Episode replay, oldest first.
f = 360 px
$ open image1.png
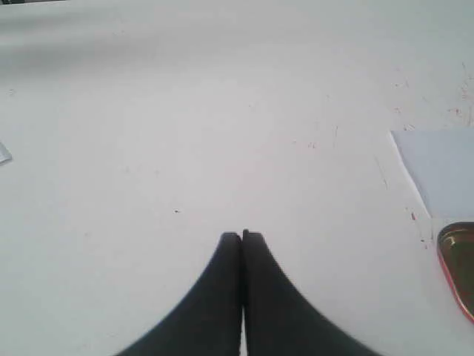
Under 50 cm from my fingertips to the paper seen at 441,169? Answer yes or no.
Yes.

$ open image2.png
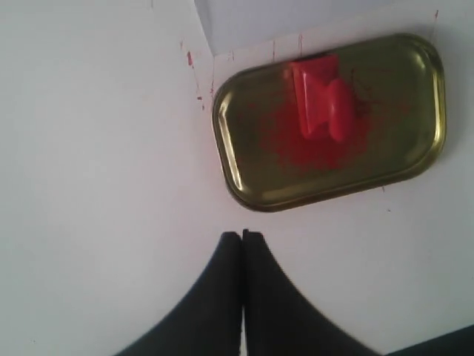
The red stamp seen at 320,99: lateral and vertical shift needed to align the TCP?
Right 4.1 cm; up 3.6 cm.

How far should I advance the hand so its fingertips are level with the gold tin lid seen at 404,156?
10.9 cm.

